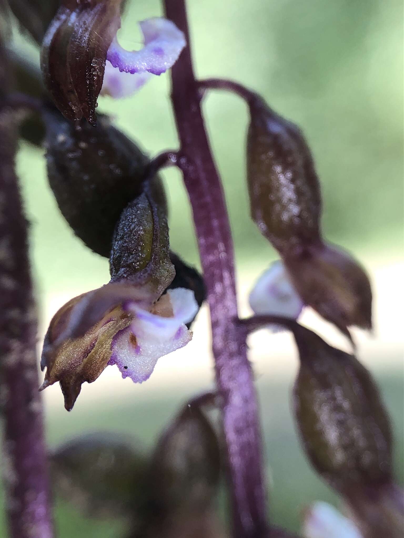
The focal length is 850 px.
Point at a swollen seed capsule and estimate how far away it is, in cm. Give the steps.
Location: (340, 416)
Edges: (298, 325), (366, 485)
Span in pixels = √((366 − 298)² + (485 − 325)²) = 174 px
Actual span ≈ 1.0 cm
Depth = focal length × actual span ÷ span in pixels = 850 × 1.0 ÷ 174 = 4.9 cm
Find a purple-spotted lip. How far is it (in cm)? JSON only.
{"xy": [152, 49], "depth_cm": 4.2}
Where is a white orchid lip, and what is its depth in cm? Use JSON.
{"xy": [154, 334], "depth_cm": 4.0}
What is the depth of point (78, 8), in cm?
4.0
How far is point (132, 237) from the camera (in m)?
0.042
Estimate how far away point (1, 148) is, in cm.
5.3
